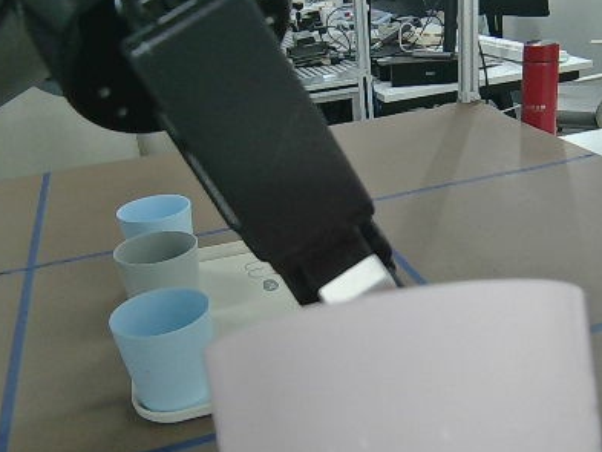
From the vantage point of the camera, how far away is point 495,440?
0.110 metres

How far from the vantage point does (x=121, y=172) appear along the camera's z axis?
119.5 centimetres

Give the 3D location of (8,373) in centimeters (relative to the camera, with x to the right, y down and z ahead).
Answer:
(-26.3, 13.4, 66.7)

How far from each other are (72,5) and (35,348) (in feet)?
1.809

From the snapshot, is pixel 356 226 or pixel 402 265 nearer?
pixel 356 226

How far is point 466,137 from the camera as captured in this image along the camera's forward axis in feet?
3.868

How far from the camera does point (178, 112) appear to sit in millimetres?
188

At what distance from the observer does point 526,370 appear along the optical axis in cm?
11.2

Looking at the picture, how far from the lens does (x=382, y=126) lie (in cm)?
129.1

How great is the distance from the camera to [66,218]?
102.3 cm

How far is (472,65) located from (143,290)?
905 mm

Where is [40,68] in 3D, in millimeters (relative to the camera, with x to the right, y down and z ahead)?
(-113, -69, 325)

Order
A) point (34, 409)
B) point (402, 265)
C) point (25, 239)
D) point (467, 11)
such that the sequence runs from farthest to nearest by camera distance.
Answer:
point (467, 11), point (25, 239), point (402, 265), point (34, 409)

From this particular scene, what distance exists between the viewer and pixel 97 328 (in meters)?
0.722

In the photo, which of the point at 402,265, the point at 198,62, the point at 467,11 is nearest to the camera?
the point at 198,62

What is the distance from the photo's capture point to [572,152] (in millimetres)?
1050

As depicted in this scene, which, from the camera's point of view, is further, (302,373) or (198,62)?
(198,62)

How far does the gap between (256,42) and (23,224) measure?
0.911m

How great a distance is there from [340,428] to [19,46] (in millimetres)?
254

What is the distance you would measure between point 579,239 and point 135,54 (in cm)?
69.5

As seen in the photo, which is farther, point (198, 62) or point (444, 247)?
point (444, 247)

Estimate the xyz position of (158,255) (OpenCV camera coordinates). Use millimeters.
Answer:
(-137, 28, 702)

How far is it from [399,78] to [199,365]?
1.633 metres
